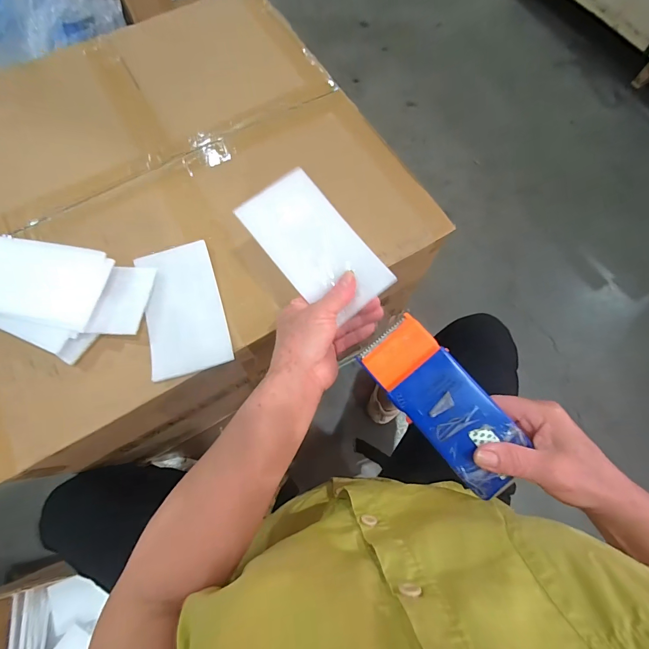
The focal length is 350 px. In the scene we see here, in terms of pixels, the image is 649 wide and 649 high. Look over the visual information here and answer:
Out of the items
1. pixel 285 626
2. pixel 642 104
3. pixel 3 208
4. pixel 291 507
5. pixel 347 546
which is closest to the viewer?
pixel 285 626

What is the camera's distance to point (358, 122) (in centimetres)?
45.7

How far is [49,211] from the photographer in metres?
0.42

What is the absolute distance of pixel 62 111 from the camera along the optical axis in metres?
0.47

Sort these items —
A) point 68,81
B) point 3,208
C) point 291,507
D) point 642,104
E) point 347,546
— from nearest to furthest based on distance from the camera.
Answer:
1. point 347,546
2. point 291,507
3. point 3,208
4. point 68,81
5. point 642,104

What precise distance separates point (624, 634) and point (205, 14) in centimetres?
80.1

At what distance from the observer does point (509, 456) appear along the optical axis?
0.814 ft

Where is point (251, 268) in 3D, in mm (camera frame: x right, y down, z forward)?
(-82, -64, 398)

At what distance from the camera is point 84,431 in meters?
0.34

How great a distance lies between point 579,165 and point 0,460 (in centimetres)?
181.6

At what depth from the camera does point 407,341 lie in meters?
0.28

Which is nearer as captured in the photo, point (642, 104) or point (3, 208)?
point (3, 208)

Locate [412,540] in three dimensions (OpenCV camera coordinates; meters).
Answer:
(0.058, 0.143, 0.232)

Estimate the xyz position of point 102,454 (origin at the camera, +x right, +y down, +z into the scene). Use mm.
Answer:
(-265, 154, 419)

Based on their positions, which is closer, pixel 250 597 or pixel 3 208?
pixel 250 597

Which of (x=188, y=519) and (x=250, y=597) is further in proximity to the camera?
(x=188, y=519)

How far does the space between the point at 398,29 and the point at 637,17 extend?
78.3 centimetres

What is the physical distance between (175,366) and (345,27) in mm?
1730

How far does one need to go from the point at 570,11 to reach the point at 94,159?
1.78m

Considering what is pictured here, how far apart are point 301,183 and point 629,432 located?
1086mm

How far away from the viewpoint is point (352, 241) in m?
0.33

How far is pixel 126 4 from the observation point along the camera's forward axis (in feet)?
3.16

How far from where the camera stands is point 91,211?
418 mm
